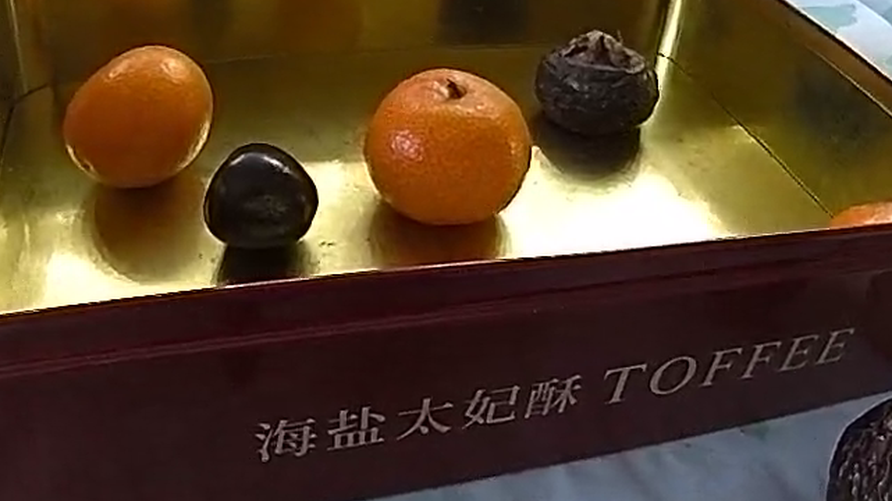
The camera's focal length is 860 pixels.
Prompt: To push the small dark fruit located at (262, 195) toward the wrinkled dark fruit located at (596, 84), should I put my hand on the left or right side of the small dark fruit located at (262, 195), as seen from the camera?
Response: left

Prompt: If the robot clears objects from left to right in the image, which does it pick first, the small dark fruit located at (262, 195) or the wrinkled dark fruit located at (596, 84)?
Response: the small dark fruit

